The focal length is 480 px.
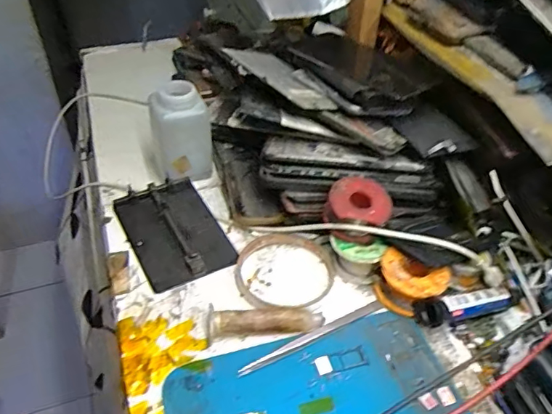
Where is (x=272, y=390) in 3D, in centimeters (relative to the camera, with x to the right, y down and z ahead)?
(-0.2, 12.8, 33.7)

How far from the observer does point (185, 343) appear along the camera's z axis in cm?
36.3

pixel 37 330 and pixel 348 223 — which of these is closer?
pixel 348 223

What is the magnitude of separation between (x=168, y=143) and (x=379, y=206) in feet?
0.71

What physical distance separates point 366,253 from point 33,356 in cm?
134.6

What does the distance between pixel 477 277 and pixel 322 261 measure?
13.0cm

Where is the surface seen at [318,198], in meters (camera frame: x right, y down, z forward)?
(0.038, -0.008, 0.435)

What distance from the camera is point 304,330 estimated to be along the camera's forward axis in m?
0.37

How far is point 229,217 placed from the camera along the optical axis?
1.530 feet

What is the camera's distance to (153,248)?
430mm

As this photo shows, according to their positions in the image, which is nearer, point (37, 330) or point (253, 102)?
point (253, 102)

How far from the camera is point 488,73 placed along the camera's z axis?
0.40 m

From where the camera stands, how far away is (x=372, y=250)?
0.40m

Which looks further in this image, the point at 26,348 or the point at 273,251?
the point at 26,348

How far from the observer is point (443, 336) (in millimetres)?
380

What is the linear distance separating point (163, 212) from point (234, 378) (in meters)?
0.18

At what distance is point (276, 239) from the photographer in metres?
0.44

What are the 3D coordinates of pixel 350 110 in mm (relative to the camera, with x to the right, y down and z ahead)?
(68, -88, 441)

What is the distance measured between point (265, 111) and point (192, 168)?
0.353 feet

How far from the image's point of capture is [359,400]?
33.4cm

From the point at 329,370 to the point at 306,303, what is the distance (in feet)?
0.19

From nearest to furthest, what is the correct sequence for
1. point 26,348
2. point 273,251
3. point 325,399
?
point 325,399 < point 273,251 < point 26,348

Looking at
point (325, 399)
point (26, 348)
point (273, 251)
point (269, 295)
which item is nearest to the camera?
point (325, 399)
